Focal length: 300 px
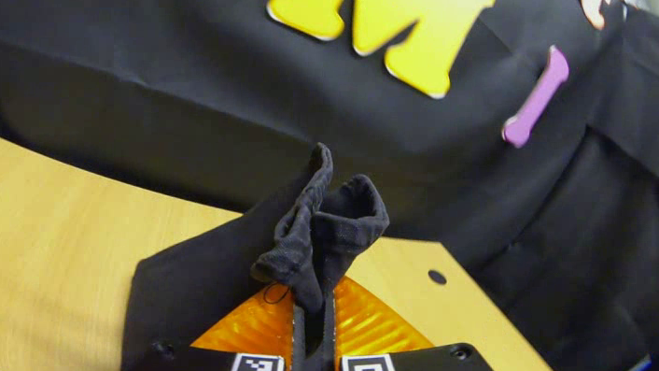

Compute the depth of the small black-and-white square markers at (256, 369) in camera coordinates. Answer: around 0.066m
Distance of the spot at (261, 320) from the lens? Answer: around 0.100m
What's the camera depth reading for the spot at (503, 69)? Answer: around 0.502m
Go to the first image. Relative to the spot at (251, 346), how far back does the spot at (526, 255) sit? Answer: around 0.687m
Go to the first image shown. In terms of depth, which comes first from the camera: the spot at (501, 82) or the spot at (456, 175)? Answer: the spot at (501, 82)
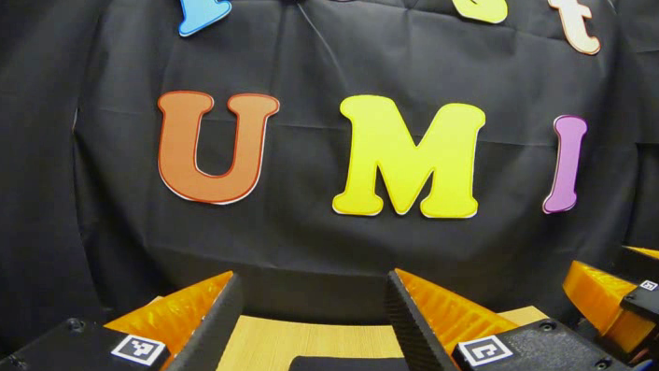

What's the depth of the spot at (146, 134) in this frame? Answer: around 0.648m
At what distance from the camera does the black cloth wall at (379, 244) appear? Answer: around 0.650m
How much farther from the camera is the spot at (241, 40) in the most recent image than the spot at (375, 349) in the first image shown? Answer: 0.546m
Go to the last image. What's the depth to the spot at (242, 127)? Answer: around 0.641m
